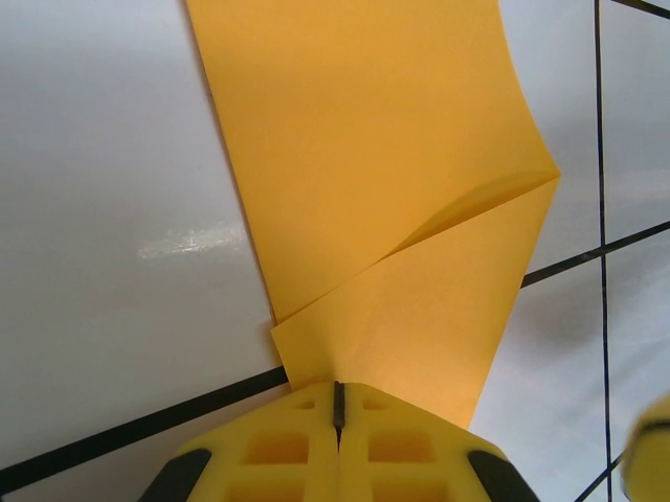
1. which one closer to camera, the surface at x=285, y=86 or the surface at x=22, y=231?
The surface at x=22, y=231.
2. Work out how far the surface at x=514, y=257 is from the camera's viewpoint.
13.5cm.
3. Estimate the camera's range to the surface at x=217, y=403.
8.2cm.
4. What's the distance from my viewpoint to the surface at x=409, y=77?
10.5cm.
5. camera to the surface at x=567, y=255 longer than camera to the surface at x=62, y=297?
Yes.
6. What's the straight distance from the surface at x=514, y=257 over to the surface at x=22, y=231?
12.9cm.
